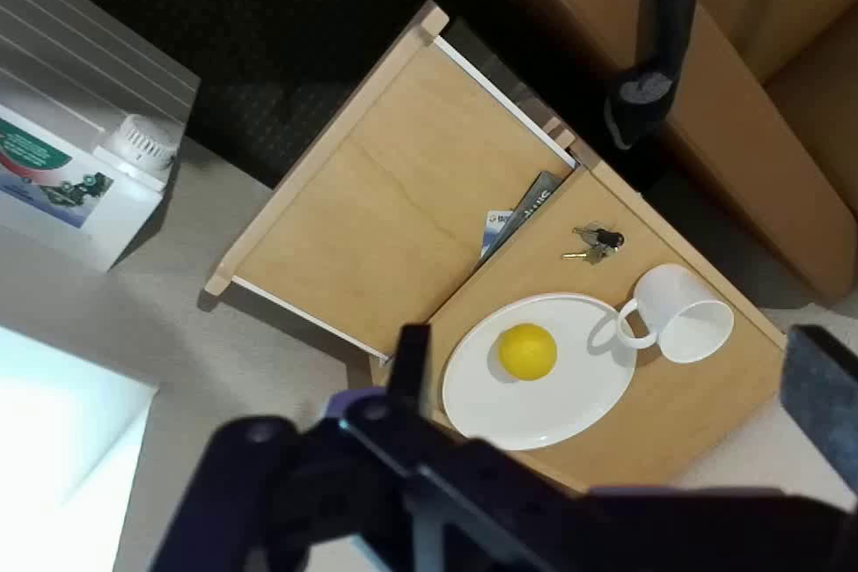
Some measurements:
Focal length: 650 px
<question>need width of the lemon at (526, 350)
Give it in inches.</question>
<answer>2.9 inches</answer>
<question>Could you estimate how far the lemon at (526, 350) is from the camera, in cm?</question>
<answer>78.0 centimetres</answer>
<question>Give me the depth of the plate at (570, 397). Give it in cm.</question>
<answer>88.2 centimetres</answer>
